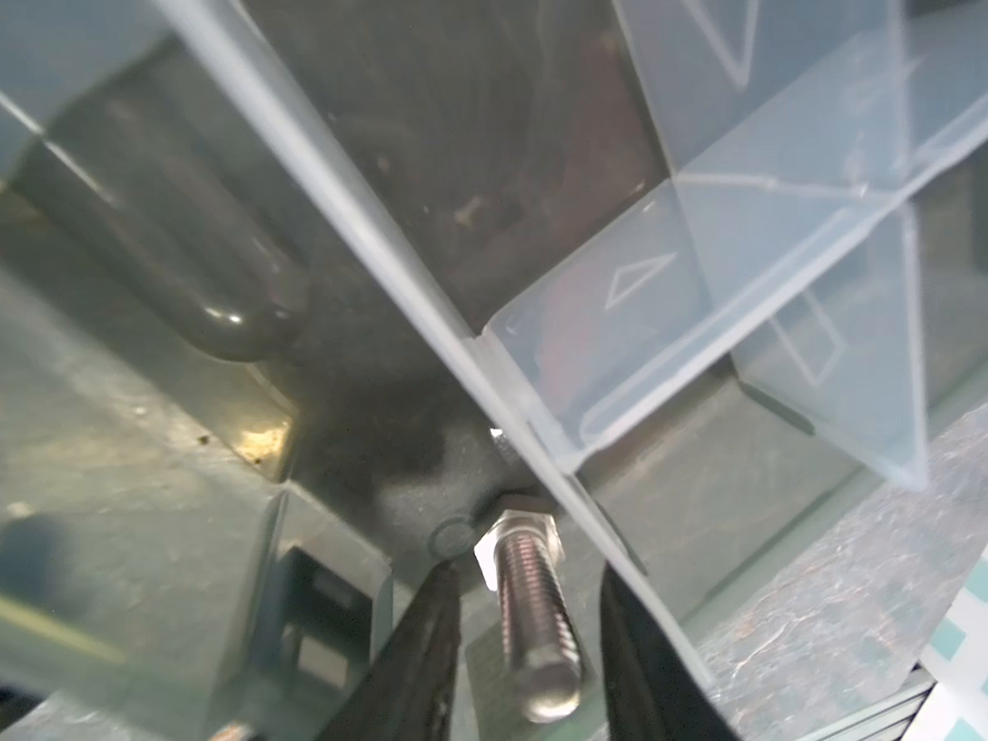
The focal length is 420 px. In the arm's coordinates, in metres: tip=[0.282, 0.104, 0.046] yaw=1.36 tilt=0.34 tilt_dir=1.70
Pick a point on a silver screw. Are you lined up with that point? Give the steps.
Silver screw: at (522, 544)
Spot straight below the gripper: (525, 592)
Offset right in the image ≈ 0.003 m
Offset up in the image ≈ 0.001 m
Image right, in the arm's axes = (cos(yaw), sin(yaw)) = (cos(1.36), sin(1.36)) = (0.209, 0.978)
Image up, in the arm's axes = (-sin(yaw), cos(yaw)) = (-0.978, 0.209)
Move = offset right × image right + offset up × image up = 0.003 × (0.209, 0.978) + 0.001 × (-0.978, 0.209) = (0.000, 0.003) m
Target = tip + move = (0.282, 0.104) + (0.000, 0.003) = (0.282, 0.107) m
Length of the move = √(0.000² + 0.003²) = 0.003 m
Lined up (within 0.02 m)? 0.003 < 0.02, so yes
